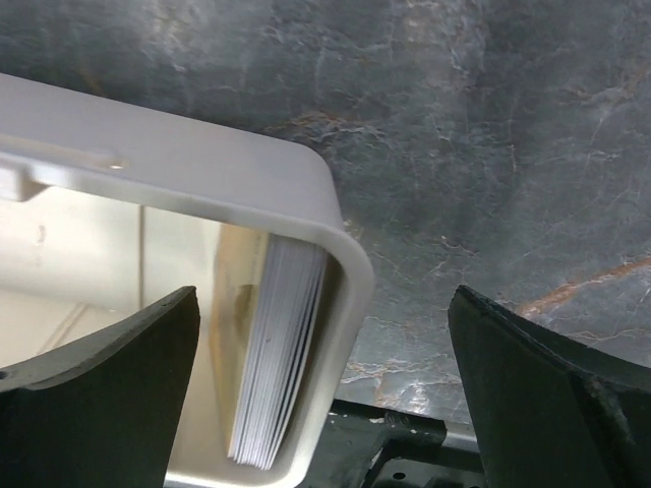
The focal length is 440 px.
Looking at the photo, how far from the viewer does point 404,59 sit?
0.124 metres

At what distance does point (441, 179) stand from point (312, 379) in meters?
0.076

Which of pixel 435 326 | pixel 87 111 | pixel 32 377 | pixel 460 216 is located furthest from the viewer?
pixel 435 326

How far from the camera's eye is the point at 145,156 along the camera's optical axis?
97mm

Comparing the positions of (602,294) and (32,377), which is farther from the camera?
(602,294)

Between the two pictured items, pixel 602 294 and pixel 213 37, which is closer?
pixel 213 37

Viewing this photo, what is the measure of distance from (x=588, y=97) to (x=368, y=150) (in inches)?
2.59

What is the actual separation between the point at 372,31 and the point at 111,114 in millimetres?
75

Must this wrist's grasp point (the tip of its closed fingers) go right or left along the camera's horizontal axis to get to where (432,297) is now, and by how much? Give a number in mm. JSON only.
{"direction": "right", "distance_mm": 42}

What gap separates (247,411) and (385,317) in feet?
0.241

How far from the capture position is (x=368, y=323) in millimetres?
176

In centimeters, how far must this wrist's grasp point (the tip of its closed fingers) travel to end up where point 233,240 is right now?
3.6

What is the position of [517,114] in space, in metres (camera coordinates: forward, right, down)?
(0.131, 0.058, -0.039)

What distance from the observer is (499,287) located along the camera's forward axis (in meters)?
0.164

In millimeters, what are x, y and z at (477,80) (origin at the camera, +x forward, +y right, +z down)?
(126, 44, -47)

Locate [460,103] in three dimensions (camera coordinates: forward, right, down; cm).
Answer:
(13.0, 4.0, -4.2)

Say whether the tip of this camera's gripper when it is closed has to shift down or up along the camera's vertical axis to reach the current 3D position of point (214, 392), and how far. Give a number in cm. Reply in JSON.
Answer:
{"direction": "down", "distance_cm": 3.5}

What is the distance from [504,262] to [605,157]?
1.85 inches

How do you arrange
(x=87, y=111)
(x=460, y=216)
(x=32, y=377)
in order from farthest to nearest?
1. (x=460, y=216)
2. (x=87, y=111)
3. (x=32, y=377)

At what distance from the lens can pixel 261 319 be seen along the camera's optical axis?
0.102m

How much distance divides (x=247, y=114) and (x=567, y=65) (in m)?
0.093

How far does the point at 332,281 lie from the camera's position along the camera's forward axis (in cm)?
9.4

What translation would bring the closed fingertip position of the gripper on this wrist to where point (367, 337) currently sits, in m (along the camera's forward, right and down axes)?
(0.030, 0.018, 0.021)

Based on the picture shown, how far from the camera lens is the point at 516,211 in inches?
5.82

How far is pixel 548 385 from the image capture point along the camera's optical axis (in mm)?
82

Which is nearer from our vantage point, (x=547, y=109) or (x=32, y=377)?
(x=32, y=377)

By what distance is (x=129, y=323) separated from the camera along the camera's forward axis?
4.25 inches
